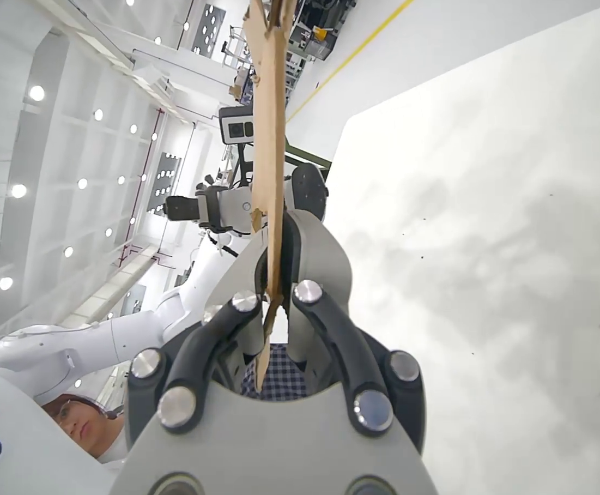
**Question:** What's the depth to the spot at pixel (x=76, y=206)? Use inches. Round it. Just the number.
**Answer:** 172

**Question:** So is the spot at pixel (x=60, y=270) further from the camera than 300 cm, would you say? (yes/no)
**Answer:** Yes.

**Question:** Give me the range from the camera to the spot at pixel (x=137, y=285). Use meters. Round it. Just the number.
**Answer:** 5.68

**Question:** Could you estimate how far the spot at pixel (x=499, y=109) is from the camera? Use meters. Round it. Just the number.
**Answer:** 0.27

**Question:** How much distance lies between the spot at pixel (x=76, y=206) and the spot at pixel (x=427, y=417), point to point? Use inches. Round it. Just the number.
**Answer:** 236

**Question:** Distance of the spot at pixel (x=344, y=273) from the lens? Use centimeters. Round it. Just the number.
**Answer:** 10

